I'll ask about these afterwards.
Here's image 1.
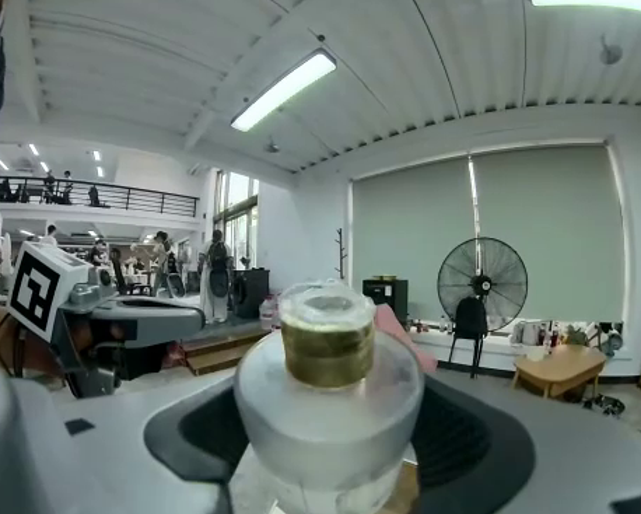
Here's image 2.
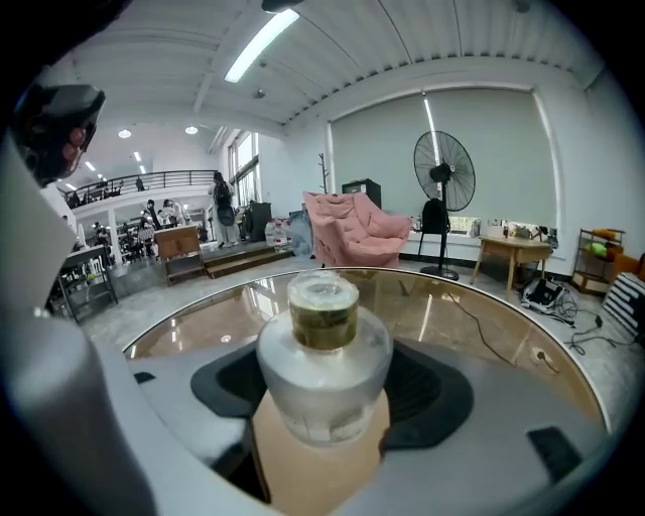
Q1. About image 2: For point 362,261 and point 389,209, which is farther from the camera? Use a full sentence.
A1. Of point 362,261 and point 389,209, the one farther from the camera is point 389,209.

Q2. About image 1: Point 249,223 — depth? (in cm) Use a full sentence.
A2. The camera is separated from point 249,223 by 553 centimeters.

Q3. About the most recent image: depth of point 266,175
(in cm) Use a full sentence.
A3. From the lens, point 266,175 is about 374 centimeters away.

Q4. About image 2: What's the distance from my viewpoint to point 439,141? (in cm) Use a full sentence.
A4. Point 439,141 appears at a camera distance of 109 centimeters.

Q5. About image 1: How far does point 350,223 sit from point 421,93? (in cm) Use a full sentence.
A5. The 3D distance between point 421,93 and point 350,223 comes to 204 centimeters.

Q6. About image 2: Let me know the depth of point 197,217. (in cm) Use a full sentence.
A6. Looking through the camera, point 197,217 is about 667 centimeters away.

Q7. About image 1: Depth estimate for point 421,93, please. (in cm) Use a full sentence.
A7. The estimated depth of point 421,93 from the camera is 174 centimeters.

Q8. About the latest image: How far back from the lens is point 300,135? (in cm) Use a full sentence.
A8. Relative to the camera, point 300,135 sits at a depth of 271 centimeters.

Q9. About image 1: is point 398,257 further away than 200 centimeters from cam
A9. Yes.

